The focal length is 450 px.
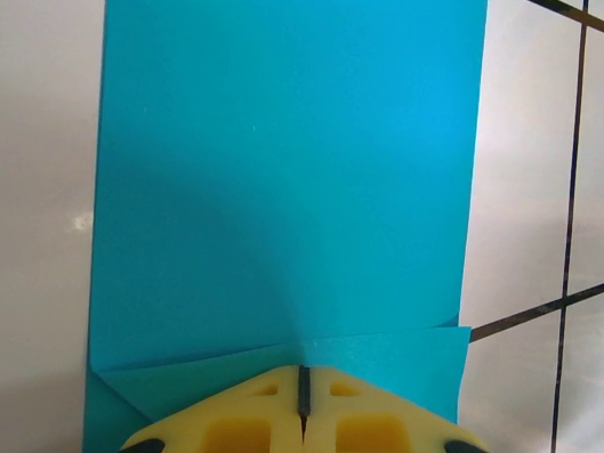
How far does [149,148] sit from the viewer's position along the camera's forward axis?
0.073 m

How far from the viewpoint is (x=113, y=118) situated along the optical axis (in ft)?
0.226

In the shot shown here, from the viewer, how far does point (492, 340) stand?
5.51 inches

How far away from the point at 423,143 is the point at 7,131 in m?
0.087

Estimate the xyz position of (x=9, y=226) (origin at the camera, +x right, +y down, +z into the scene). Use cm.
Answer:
(-4.1, 0.0, 6.2)

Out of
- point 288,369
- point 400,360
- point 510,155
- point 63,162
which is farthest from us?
point 510,155

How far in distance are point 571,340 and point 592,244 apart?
3.8 cm

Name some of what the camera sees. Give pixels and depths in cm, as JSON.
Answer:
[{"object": "paper", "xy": [289, 154], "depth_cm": 8.9}]

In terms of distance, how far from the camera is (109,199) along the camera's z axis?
0.229 feet

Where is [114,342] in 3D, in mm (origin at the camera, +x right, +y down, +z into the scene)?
(-30, 19, 72)

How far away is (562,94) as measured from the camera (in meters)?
0.150

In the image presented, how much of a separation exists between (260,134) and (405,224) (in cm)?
4.5

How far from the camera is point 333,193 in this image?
0.316 ft

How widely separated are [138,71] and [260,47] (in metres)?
0.023

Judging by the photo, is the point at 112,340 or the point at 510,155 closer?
the point at 112,340

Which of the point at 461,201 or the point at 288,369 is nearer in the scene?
the point at 288,369

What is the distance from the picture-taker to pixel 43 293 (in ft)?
0.216

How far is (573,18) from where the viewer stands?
0.492ft
